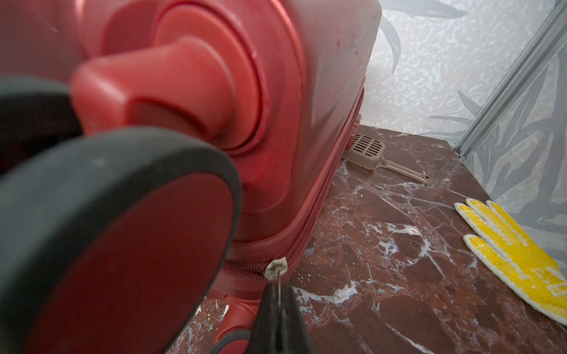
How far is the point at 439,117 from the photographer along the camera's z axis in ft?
1.726

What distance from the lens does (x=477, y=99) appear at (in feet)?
1.593

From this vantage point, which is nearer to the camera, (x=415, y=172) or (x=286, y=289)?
(x=286, y=289)

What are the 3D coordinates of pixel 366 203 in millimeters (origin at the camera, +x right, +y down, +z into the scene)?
(152, 41, 340)

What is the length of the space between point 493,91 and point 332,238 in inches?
21.34

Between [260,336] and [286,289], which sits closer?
[260,336]

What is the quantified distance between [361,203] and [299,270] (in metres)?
0.163

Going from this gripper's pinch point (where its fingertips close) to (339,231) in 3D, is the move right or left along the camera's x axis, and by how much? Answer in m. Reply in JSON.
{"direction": "right", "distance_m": 0.092}

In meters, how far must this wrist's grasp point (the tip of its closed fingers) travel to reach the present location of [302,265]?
0.169

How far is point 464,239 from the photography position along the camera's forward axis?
30.1 centimetres

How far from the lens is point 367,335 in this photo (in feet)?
0.676

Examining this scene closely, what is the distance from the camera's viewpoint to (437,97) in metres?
0.503

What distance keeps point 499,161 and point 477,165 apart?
0.054 meters

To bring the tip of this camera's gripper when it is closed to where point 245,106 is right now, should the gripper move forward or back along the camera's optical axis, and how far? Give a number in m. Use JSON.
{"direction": "back", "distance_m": 0.030}

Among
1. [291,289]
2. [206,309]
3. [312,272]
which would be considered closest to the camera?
[291,289]

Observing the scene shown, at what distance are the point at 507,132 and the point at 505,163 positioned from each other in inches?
2.66

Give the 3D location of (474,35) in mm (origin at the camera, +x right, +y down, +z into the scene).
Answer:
(421, -284, 425)

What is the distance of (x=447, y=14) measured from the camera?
416mm

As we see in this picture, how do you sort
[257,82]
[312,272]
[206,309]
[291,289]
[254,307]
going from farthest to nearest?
[312,272]
[206,309]
[254,307]
[291,289]
[257,82]

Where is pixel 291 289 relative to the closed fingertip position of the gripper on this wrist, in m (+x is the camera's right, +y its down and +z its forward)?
(0.006, -0.005, -0.008)

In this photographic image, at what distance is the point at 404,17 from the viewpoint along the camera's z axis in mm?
434

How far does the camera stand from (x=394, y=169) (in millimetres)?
415

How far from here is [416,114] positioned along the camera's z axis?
0.534 m

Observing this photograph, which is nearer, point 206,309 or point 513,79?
point 206,309

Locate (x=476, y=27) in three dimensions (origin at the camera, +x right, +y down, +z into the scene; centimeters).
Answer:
(41.8, -29.6, 41.6)

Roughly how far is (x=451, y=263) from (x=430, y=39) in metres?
0.447

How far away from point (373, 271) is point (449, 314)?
0.086 m
